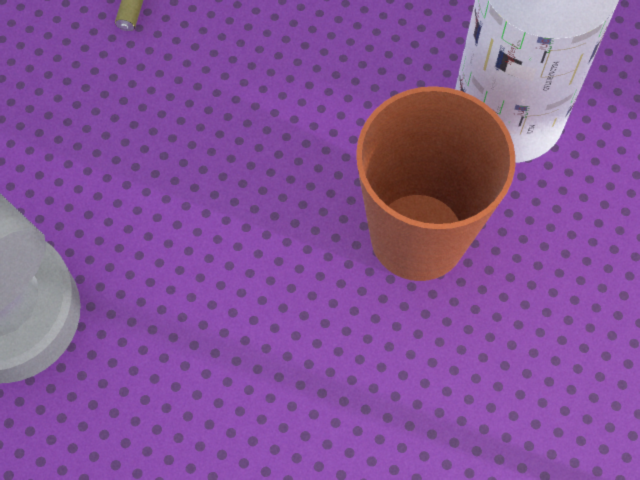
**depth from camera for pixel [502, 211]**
29 inches

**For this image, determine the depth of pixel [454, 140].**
26 inches

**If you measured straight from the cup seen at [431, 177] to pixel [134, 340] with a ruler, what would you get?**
8 inches

